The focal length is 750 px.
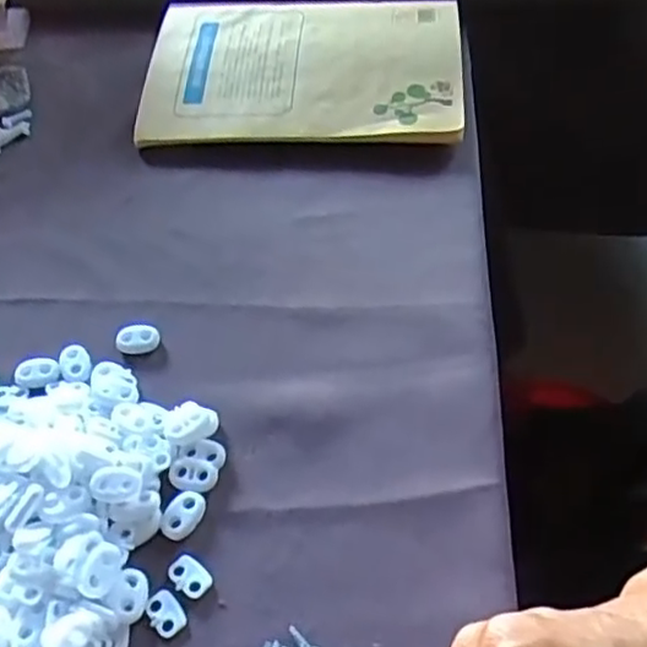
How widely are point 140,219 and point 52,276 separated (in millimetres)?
61

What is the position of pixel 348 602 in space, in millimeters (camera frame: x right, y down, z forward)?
(11, 116, 312)

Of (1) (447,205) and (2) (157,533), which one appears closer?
(2) (157,533)

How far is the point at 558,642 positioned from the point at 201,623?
0.155 m

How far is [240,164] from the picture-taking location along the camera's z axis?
1.547 ft

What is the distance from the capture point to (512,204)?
64.4 cm

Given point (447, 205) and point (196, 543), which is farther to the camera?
point (447, 205)

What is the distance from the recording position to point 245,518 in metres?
0.338

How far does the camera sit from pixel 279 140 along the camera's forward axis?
18.44 inches

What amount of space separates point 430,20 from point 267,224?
0.631 feet

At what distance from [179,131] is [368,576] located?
0.987ft

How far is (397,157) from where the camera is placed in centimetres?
46.0

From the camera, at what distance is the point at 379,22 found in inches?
20.39

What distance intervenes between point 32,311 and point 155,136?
139mm

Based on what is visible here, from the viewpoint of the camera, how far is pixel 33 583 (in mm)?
310

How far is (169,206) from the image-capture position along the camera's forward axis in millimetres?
453

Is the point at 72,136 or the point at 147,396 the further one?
the point at 72,136

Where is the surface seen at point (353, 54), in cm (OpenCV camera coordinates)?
(2.0, -18.0, 49.8)

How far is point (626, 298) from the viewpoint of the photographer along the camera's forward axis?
89.2 centimetres

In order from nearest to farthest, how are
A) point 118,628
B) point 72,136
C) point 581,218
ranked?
point 118,628
point 72,136
point 581,218

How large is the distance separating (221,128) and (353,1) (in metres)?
0.150

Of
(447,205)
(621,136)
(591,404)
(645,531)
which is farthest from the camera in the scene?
(591,404)

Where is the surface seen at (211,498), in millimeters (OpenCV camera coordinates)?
(-51, 80, 343)
